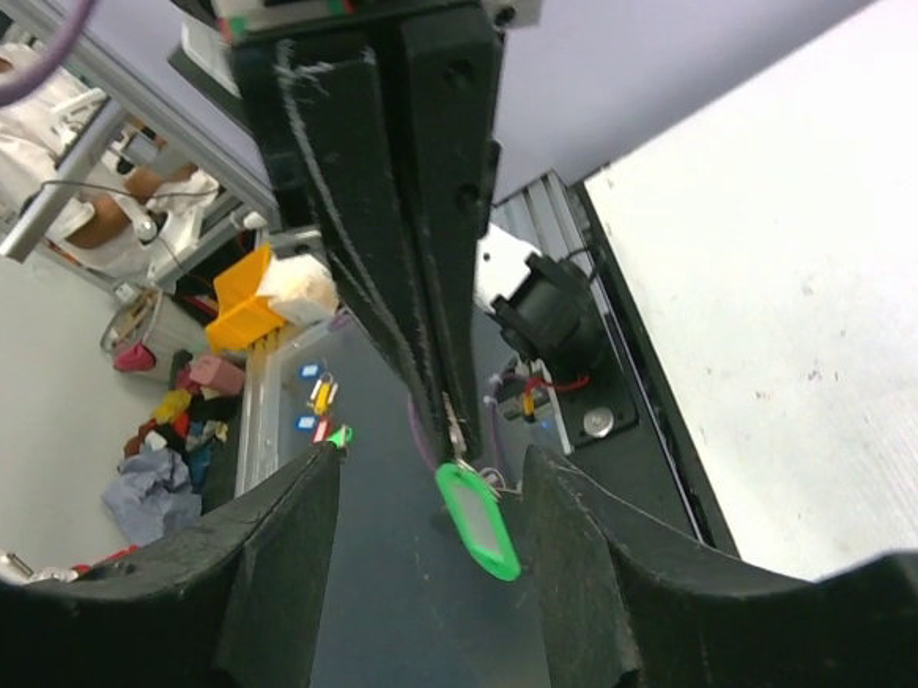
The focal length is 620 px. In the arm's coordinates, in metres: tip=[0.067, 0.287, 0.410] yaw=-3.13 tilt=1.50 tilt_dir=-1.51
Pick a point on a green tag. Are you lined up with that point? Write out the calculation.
Green tag: pixel (471, 503)
Where the gripper would land if lowered vertically: (783, 682)
Offset right in the picture ≈ -0.018 m
Offset up in the picture ≈ 0.008 m
Picture right, in the arm's axes = (cos(yaw), sin(yaw)) = (cos(-3.13), sin(-3.13)) = (-1.000, -0.012)
Picture up, in the arm's axes = (-sin(yaw), cos(yaw)) = (0.012, -1.000)
Move = offset right * picture right + offset up * picture up = -0.018 * (-1.000, -0.012) + 0.008 * (0.012, -1.000) = (0.018, -0.008) m
New position = tip + move = (0.067, 0.287) + (0.018, -0.008) = (0.085, 0.279) m
Length of the move = sqrt(0.018^2 + (-0.008)^2) = 0.01970 m
Lined up (within 0.02 m)? 0.01970 < 0.02, so yes
